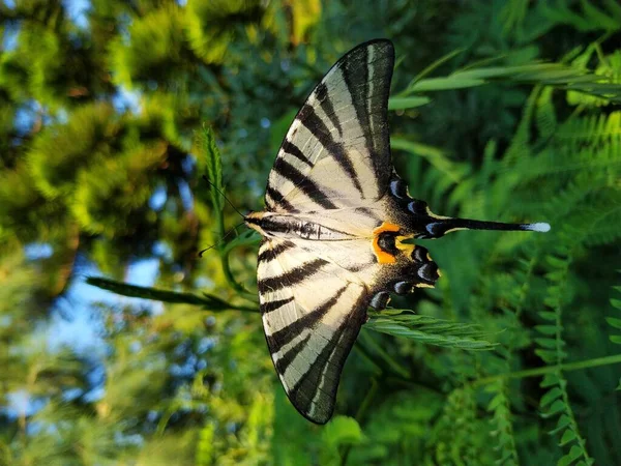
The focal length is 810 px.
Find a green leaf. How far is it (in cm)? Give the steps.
Pixel: (165, 295)
Endpoints: (86, 281), (258, 310)
Size in the image = √((258 − 86)² + (310 − 281)²) = 174 px
Physical size ≈ 3.3 cm
Depth = focal length × physical size ÷ size in the image = 810 × 3.3 ÷ 174 = 15.4 cm
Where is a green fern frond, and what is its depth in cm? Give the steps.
Pixel: (429, 329)
Endpoints: (370, 318), (495, 345)
Size in the image = √((495 − 370)² + (345 − 318)²) = 128 px
Physical size ≈ 2.2 cm
Depth = focal length × physical size ÷ size in the image = 810 × 2.2 ÷ 128 = 13.9 cm
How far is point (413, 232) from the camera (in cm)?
18.0
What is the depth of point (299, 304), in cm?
17.7
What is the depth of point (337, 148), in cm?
18.3
